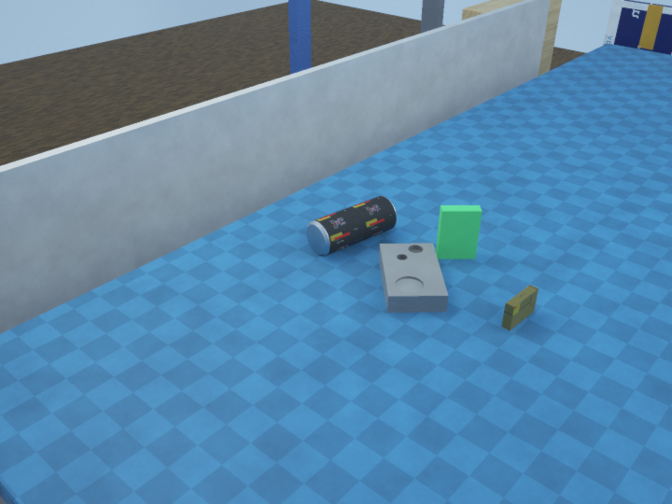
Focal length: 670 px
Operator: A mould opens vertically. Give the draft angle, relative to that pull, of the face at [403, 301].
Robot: ~1°
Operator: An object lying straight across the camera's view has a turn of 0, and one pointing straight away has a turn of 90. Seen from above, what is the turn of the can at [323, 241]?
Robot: ~38°
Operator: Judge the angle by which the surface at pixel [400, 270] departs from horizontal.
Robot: ~0°
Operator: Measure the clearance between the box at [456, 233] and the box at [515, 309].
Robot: ~12.3 centimetres
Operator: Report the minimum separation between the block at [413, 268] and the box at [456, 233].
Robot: ~0.8 centimetres
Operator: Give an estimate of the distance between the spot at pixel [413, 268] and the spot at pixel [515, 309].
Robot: ~14.8 centimetres
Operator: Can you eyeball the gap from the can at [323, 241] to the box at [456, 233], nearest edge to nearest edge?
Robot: ~7.4 centimetres
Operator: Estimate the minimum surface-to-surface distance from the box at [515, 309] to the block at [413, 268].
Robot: ~7.0 centimetres
